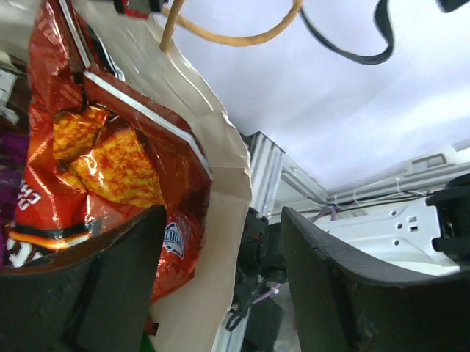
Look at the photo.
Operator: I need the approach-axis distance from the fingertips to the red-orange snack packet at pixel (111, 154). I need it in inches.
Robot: 1.3
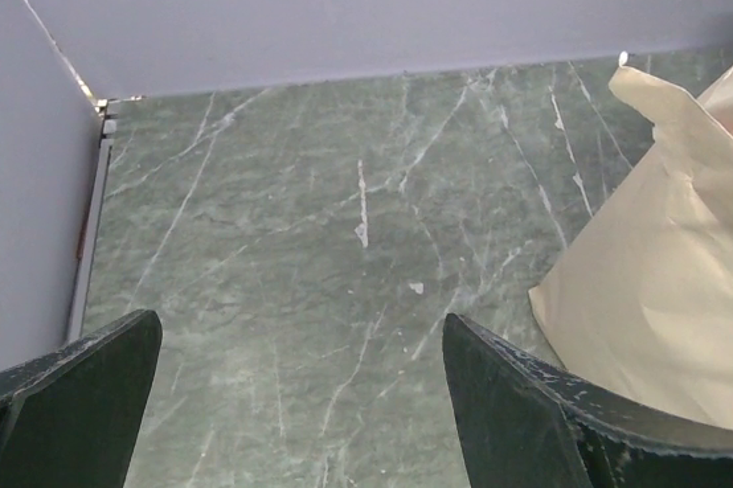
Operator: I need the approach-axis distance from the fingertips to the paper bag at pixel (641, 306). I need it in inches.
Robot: 3.2
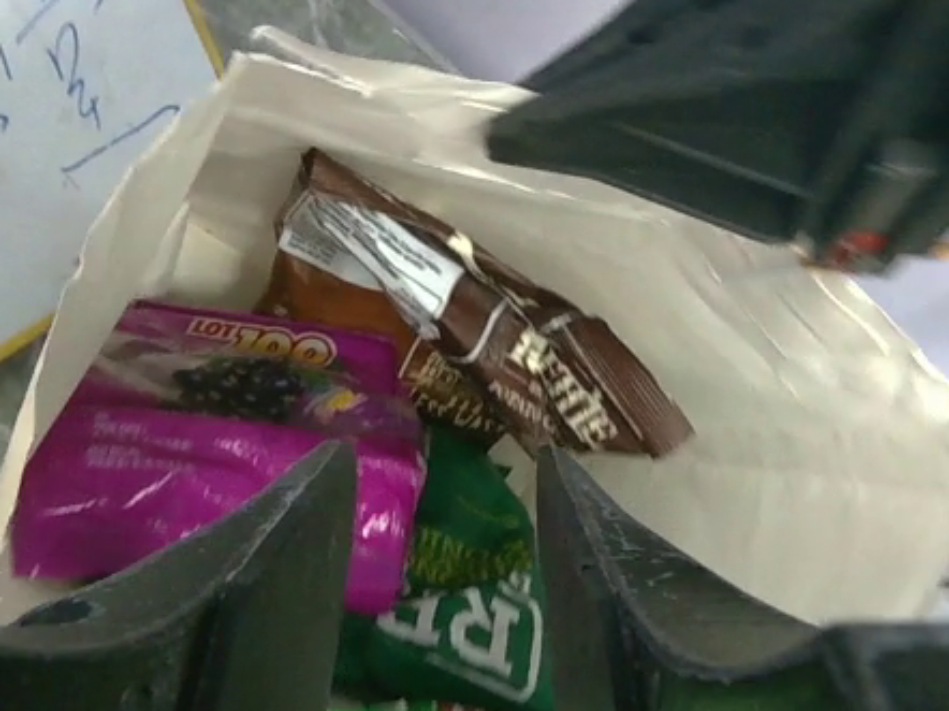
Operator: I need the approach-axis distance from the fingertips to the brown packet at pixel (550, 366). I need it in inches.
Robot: 4.5
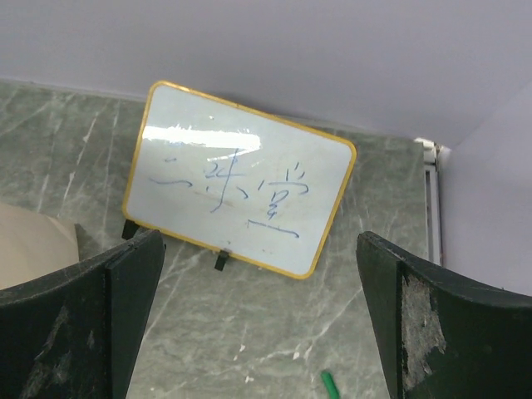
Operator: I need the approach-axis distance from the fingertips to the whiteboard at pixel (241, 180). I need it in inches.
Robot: 9.1
